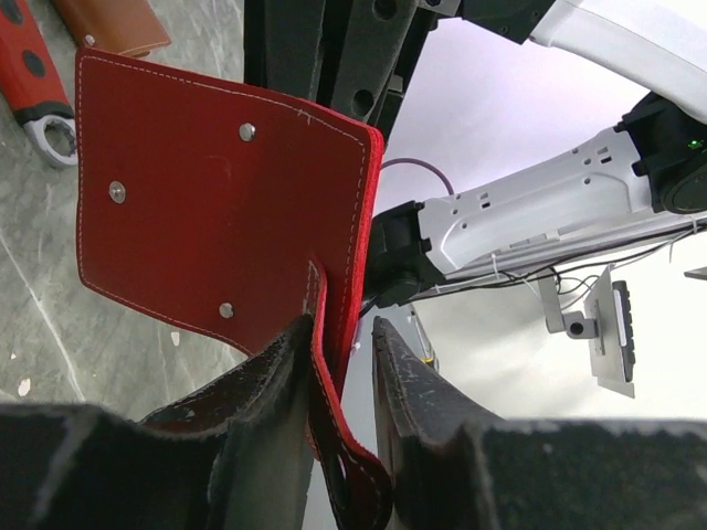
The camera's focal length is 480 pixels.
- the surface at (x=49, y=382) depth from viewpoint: 9.3 in.
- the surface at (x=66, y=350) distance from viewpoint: 9.8 in.
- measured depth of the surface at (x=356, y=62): 6.9 in.
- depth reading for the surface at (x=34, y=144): 10.1 in.
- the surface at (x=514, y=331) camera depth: 45.5 in.
